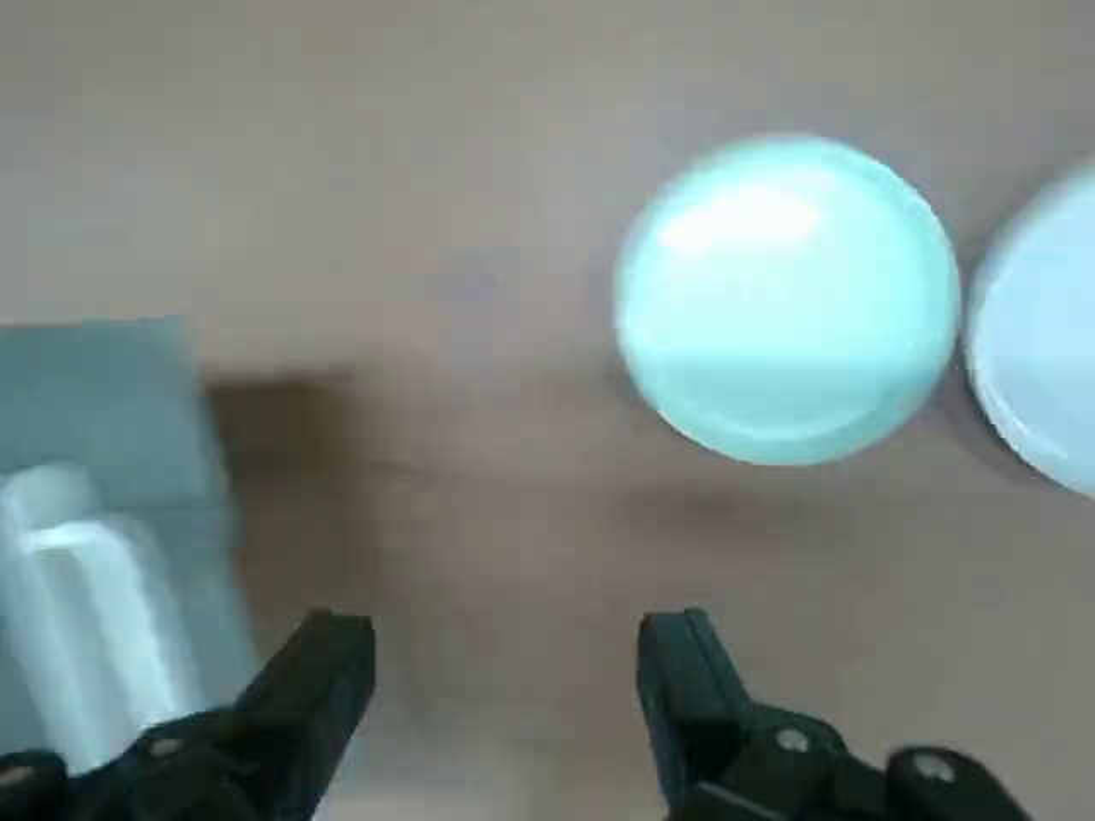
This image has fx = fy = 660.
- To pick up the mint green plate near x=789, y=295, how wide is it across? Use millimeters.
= 193
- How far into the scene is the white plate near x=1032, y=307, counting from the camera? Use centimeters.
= 36.5
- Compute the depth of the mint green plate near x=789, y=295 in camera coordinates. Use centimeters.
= 39.4
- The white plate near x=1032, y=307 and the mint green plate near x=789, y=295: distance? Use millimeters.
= 130
